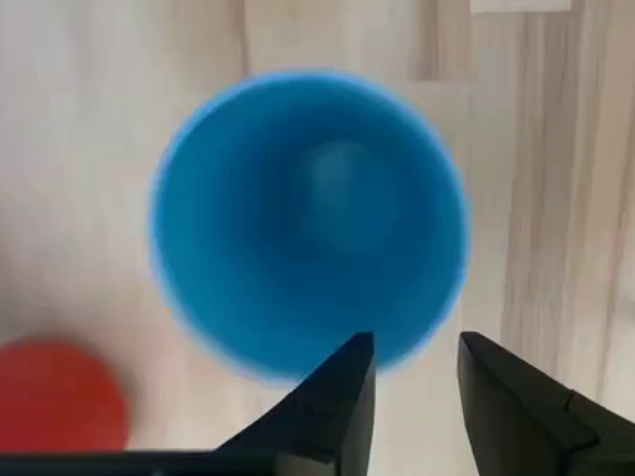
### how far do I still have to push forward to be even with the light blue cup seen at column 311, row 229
10.9 cm

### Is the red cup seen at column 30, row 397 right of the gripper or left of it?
Left

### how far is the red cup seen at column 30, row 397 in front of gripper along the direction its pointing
6.4 cm

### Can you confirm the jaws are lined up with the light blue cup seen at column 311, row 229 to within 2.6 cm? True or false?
False

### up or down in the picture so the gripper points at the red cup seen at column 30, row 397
Down

